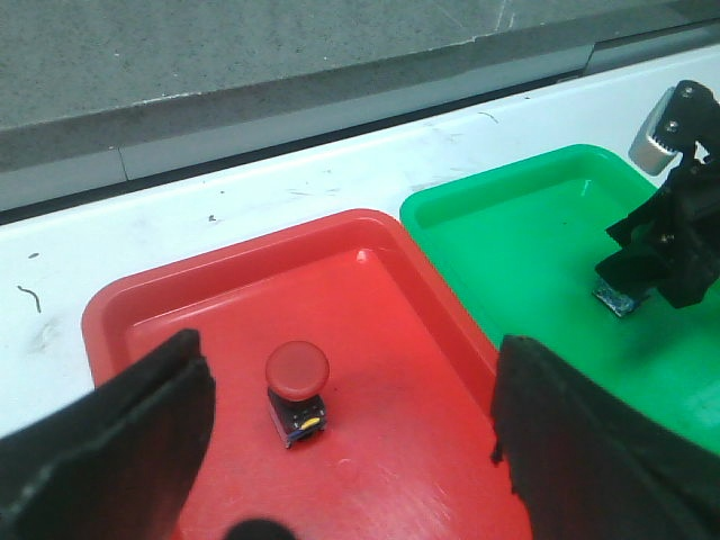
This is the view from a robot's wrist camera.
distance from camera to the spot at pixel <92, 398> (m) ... 0.079
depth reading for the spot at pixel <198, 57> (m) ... 0.509
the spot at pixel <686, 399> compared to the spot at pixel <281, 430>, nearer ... spot at pixel <281, 430>
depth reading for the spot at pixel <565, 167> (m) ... 0.572
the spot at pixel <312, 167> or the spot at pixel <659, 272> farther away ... spot at pixel <312, 167>
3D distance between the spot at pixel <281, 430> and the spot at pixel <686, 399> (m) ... 0.305
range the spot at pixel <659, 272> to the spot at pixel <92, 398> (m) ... 0.407
